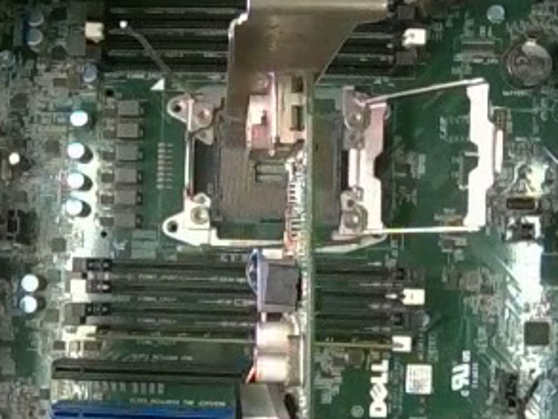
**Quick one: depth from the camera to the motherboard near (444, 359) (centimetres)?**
34.3 cm

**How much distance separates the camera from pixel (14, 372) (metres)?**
0.340 m

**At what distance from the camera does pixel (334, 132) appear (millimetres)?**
350 mm

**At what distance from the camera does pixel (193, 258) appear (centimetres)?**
34.5 cm

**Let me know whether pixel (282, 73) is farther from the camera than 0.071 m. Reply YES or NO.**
YES

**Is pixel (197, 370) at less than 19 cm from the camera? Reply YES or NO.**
NO

